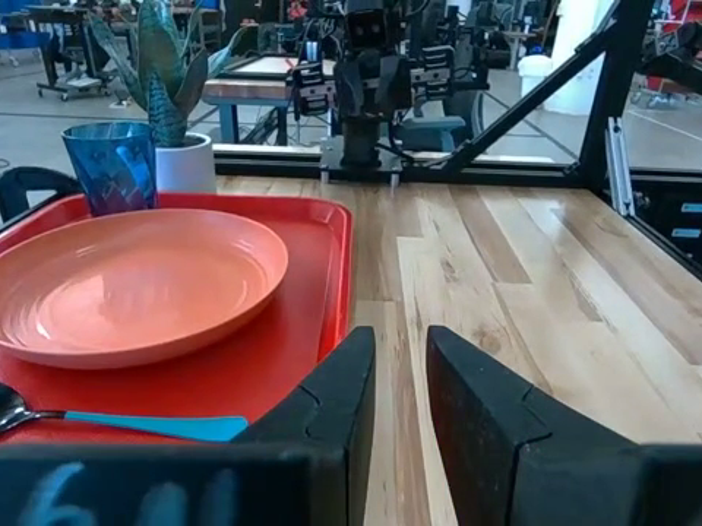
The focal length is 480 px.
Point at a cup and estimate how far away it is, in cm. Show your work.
Pixel: (111, 148)
Edge pixels: (106, 123), (118, 211)
Span in pixels = sqrt((118 - 106)**2 + (211 - 123)**2) = 89 px
Real span ~ 9.5 cm
Depth = focal length * real span / span in pixels = 480 * 9.5 / 89 = 51.2 cm
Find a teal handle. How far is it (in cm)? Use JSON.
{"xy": [208, 430], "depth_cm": 28.9}
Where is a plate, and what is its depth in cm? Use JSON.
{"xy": [120, 291], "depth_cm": 42.8}
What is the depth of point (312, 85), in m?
0.55
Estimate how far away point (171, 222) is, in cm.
50.5
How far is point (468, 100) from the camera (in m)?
1.98
